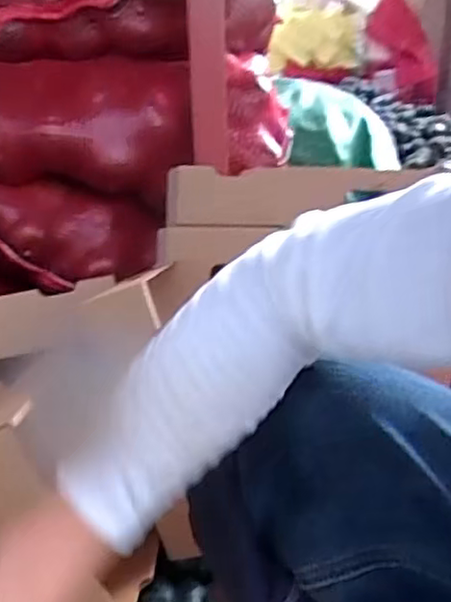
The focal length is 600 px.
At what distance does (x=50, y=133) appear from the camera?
35.27 inches

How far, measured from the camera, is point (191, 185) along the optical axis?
2.886ft

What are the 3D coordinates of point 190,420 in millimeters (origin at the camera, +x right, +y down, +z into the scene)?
(-19, 64, 313)

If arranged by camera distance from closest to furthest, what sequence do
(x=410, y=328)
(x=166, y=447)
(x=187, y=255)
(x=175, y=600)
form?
1. (x=410, y=328)
2. (x=166, y=447)
3. (x=175, y=600)
4. (x=187, y=255)

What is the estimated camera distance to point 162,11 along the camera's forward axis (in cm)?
93.7

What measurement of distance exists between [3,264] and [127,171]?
27.6 centimetres

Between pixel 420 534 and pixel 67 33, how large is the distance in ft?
2.895

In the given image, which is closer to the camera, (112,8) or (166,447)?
(166,447)

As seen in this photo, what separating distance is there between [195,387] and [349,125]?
1962 mm

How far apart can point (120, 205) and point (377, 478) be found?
733 mm

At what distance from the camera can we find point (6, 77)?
0.969m

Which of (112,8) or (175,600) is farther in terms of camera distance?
(112,8)

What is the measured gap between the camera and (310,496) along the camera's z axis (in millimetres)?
363

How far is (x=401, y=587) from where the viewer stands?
360 millimetres

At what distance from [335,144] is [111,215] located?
4.194 feet

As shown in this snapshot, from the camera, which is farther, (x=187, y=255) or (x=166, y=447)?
(x=187, y=255)

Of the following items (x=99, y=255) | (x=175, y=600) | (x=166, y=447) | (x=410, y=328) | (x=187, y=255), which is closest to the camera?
(x=410, y=328)

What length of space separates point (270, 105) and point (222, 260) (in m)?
0.280

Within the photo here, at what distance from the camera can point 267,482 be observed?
1.200 ft

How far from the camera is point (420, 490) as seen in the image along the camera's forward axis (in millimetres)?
356

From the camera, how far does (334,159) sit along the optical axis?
83.97 inches

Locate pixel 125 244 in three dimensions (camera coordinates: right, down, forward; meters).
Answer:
(-0.170, -0.088, 1.005)

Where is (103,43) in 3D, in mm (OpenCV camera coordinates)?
(-198, -390, 984)
